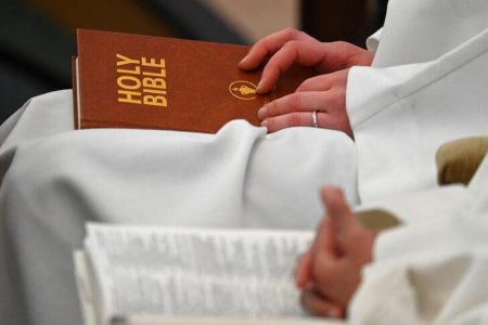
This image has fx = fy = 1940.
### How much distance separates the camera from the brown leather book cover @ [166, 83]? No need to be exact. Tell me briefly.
166 cm, roughly.

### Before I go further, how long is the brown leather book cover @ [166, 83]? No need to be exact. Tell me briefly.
Around 19 cm long.

